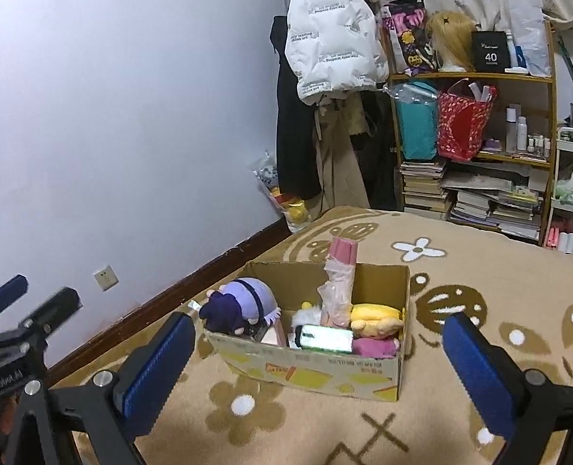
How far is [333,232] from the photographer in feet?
2.368

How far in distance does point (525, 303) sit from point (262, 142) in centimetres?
131.5

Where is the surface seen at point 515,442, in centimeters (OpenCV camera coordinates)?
(4.9, 4.8, 3.8)

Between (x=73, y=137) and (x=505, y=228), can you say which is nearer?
(x=73, y=137)

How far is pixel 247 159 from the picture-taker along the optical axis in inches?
55.24

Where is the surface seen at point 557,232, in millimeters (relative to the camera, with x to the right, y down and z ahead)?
(1102, 1, 834)

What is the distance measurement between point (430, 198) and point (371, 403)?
42.16 inches

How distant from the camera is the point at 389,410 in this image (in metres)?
0.298

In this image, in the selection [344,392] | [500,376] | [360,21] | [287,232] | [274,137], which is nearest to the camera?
[500,376]

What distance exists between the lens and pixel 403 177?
3.973 ft

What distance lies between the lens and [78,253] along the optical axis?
99.7 cm

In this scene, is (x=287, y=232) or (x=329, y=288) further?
(x=287, y=232)

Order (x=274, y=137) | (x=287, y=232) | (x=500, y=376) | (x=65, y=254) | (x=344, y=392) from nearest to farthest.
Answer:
(x=500, y=376)
(x=344, y=392)
(x=65, y=254)
(x=274, y=137)
(x=287, y=232)

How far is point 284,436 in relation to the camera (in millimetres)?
302

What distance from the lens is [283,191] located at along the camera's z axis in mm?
1354

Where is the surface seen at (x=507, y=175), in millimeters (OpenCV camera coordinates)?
(903, -240, 954)

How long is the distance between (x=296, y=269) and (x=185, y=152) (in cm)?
98.9

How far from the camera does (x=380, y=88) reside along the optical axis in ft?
3.363

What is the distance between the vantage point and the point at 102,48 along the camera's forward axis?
0.844m

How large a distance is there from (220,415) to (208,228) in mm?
1099

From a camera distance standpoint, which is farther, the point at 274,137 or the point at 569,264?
the point at 274,137

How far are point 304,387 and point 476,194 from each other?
43.06 inches

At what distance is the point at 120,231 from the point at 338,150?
1009mm
